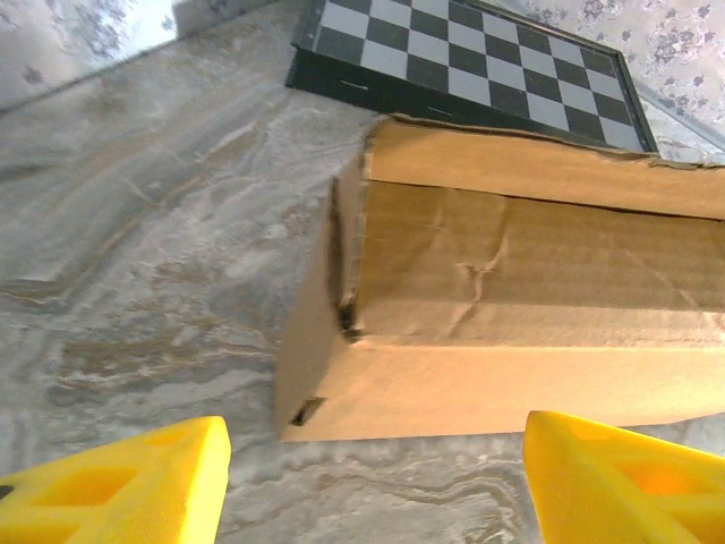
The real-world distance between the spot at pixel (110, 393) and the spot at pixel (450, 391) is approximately 7.1 inches.
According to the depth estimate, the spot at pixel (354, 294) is 4.4 inches from the camera.
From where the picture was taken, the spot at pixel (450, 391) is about 6.6 inches away.
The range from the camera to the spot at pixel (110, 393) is 9.2 inches.
